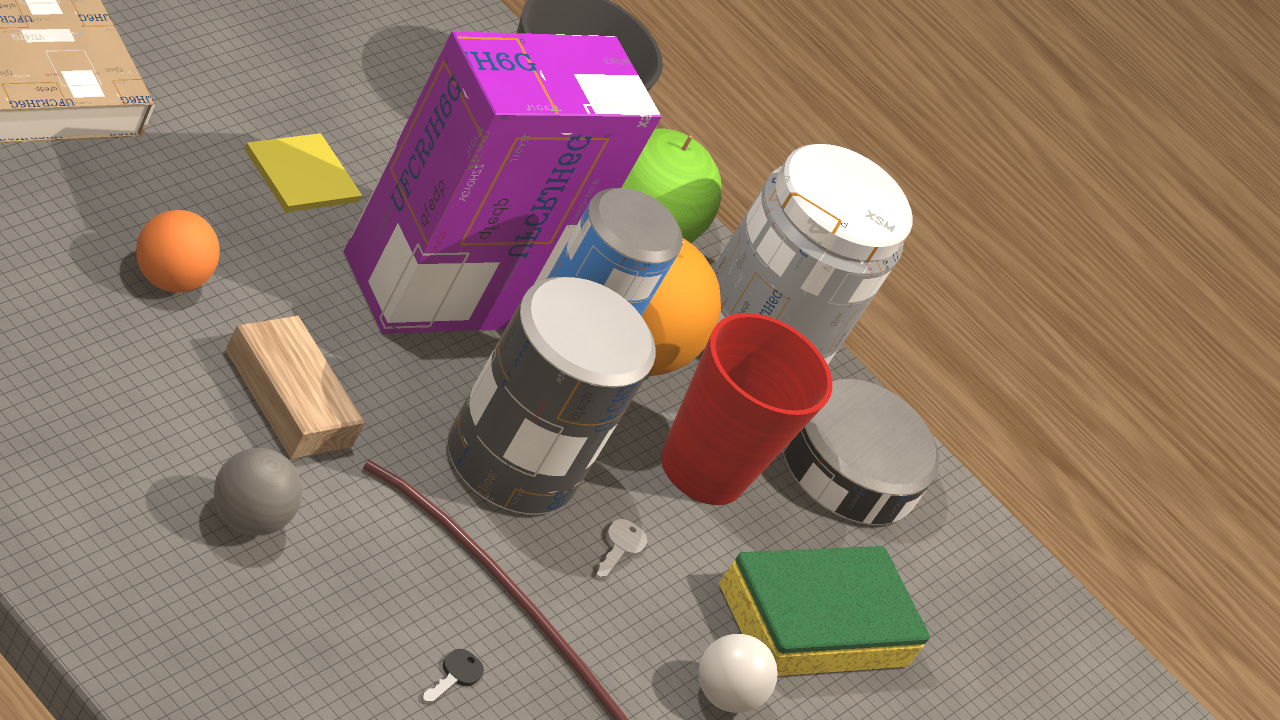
What is the distance between the camera and the jar seen at (x=816, y=244) (centimetres)?
Answer: 160
camera to the block seen at (x=294, y=386) distance pls
I need it in centimetres.
Answer: 148
Distance of the jar seen at (x=816, y=244) relative to the block seen at (x=294, y=386) (centimetres)?
Answer: 31
How far are the ball seen at (x=737, y=673) and the surface at (x=973, y=392) from each other (centimetres)?
Answer: 174
